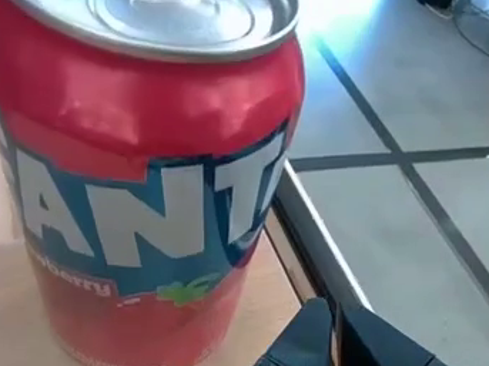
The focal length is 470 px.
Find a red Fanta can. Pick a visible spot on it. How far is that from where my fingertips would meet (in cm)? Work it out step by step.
Where the fingertips would meet: at (344, 326), depth ≈ 10.9 cm
Red Fanta can: at (140, 83), depth ≈ 7.7 cm
Ahead = object depth − fingertip depth = 7.7 − 10.9 = -3.2 cm
Right of the fingertips ≈ -3.7 cm
Down from the fingertips ≈ -4.6 cm
Total distance = √(ahead² + right² + down²) = √((-3.2)² + (-3.7)² + (-4.6)²) = 6.7 cm
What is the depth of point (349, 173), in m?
1.81
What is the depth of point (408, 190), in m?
1.84
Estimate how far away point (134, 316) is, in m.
0.12
